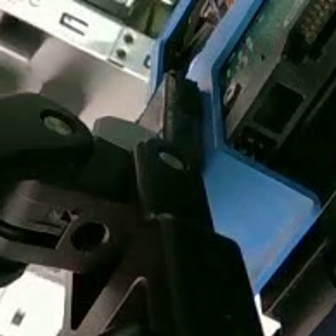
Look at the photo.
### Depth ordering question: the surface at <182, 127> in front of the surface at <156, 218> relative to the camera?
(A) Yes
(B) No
B

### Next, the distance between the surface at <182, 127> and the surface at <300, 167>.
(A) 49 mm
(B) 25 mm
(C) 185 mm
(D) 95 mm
B

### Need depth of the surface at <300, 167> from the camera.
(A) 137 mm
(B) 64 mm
A

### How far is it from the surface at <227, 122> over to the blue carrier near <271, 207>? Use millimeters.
22 mm

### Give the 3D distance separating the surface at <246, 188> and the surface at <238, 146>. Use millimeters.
13 mm

